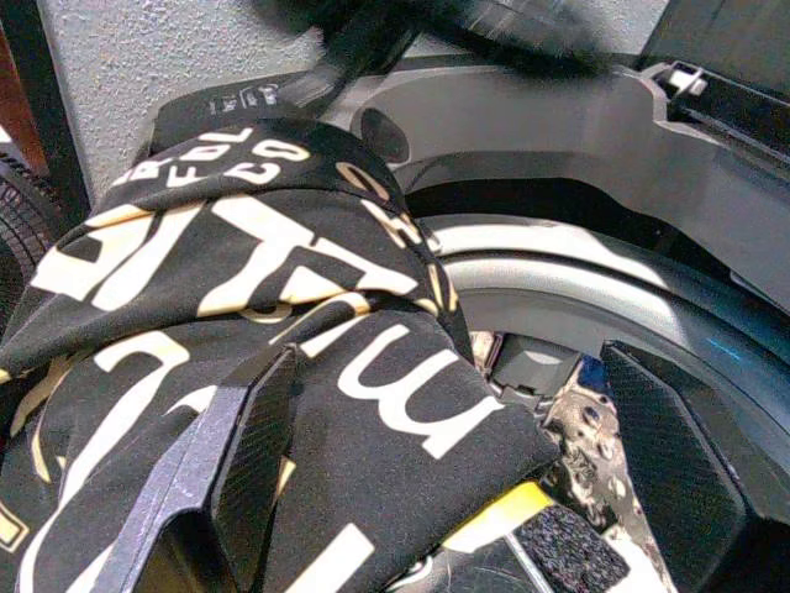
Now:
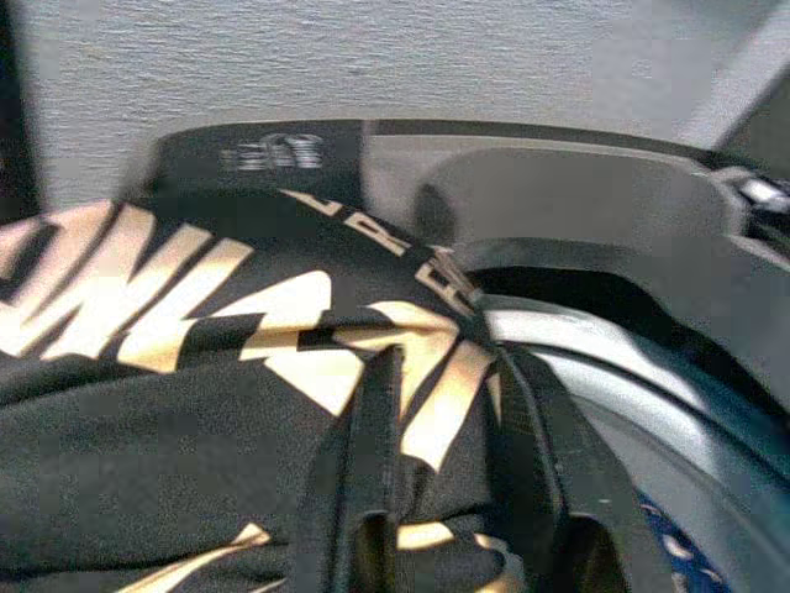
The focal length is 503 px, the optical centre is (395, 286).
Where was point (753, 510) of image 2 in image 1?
[718, 368]
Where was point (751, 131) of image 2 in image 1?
[670, 30]
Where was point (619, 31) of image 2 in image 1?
out of view
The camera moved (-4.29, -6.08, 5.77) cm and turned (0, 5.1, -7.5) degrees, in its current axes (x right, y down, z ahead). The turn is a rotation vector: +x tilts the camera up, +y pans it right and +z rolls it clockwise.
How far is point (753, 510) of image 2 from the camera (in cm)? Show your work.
In image 1: (718, 368)
Lens distortion: small
With the camera's turn undone = (718, 368) rotated by (0, -5.1, 7.5) degrees = (646, 401)
Disparity in y = 401 − 510 = -109 px
Pixels from centre = 401 − 286 = 115 px
Depth = (focal length × move down − pixels from centre × move ahead) / disparity = (503 × (-6.08) − 115 × 5.77) / (-109) = (-3058.24 − 663.55) / (-109) = -3721.79 / (-109) = 34.1 cm
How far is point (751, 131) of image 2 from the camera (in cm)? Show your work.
In image 1: (670, 30)
Lens distortion: small
With the camera's turn undone = (670, 30) rotated by (0, -5.1, 7.5) degrees = (644, 75)
Disparity in x = 644 − 751 = -107 px
Pixels from centre = 644 − 395 = 249 px
Depth = (focal length × move right − pixels from centre × move ahead) / disparity = (503 × (-4.29) − 249 × 5.77) / (-107) = (-2157.87 − 1436.73) / (-107) = -3594.6 / (-107) = 33.6 cm
